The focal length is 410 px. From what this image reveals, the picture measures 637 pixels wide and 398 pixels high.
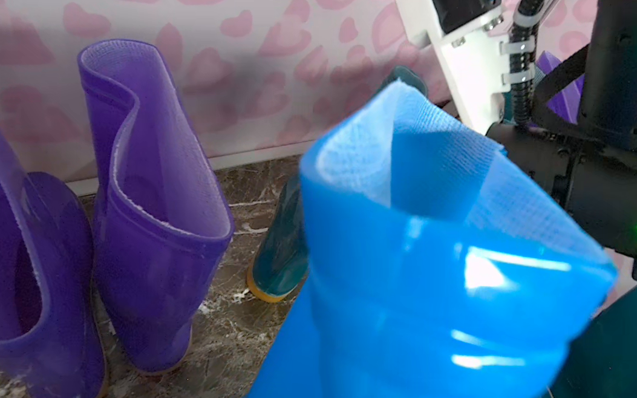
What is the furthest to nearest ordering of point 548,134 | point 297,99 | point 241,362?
1. point 297,99
2. point 241,362
3. point 548,134

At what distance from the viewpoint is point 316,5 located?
516mm

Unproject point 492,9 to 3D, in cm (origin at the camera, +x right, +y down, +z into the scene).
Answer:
(9.0, -9.1, 20.5)

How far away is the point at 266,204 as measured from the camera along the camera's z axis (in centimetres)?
59.2

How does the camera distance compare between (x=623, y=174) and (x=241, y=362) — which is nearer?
(x=623, y=174)

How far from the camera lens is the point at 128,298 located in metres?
0.30

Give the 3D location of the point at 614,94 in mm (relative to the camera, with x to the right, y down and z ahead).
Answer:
(128, -42, 162)

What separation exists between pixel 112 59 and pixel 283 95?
0.34 metres

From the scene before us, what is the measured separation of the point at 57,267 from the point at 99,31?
0.930 feet

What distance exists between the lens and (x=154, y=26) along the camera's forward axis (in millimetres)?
452

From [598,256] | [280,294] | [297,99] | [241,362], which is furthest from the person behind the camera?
[297,99]

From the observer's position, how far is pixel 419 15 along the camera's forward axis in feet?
0.72

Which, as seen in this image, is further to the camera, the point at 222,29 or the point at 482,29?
the point at 222,29

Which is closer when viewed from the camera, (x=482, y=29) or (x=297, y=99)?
(x=482, y=29)

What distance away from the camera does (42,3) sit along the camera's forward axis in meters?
0.40

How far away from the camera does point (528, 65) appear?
21.0 centimetres

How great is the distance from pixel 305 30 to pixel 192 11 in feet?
0.46

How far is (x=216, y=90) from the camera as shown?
1.797 ft

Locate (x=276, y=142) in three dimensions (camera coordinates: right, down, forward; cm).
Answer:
(-6.2, -8.2, 67.7)

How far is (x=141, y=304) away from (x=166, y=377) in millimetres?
173

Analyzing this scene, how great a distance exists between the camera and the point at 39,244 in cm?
21.1

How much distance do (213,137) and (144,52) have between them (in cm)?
31.3

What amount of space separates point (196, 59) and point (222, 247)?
0.33 m
